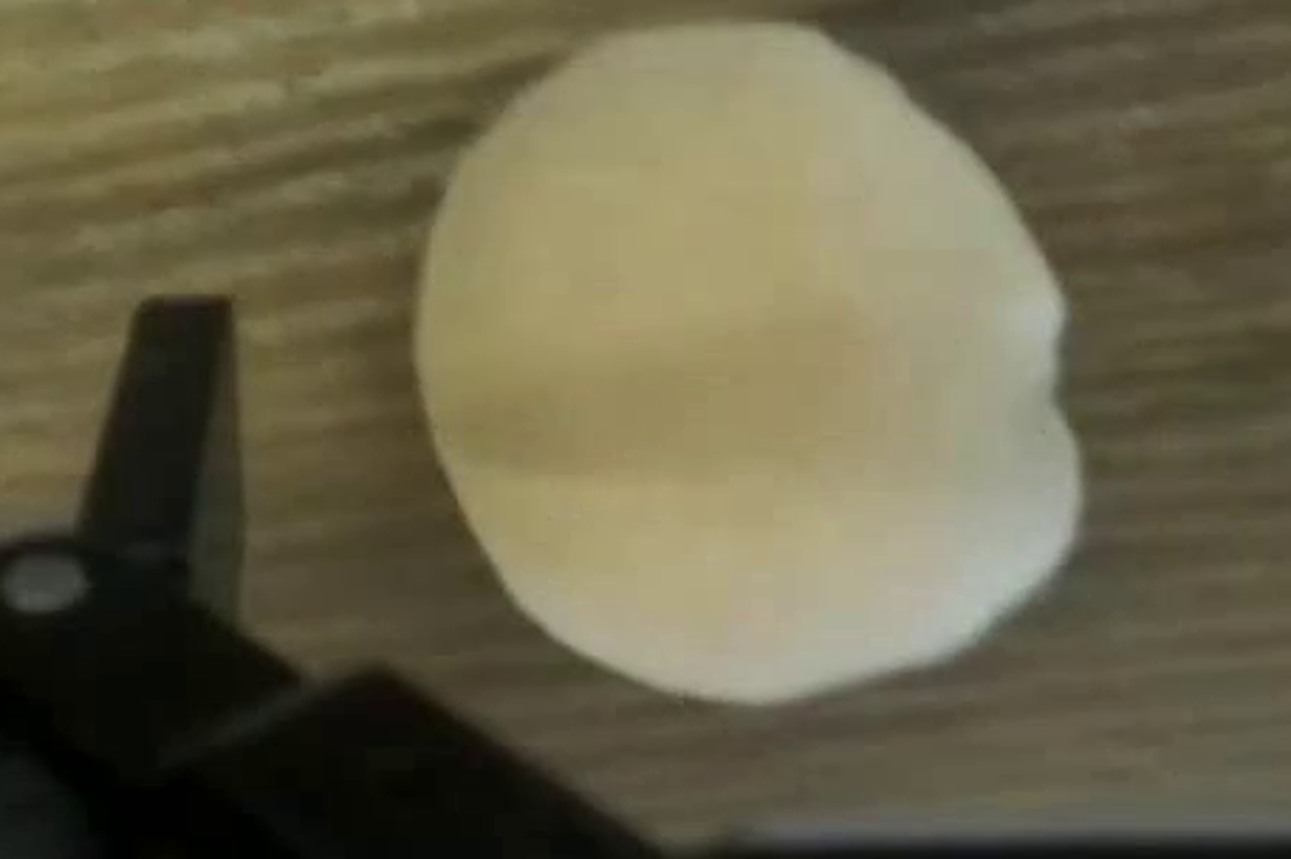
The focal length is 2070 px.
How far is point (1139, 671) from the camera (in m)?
0.18
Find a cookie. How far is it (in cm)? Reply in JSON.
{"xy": [744, 363], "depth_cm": 16.5}
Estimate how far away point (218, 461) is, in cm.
13.7
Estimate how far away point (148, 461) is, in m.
0.13
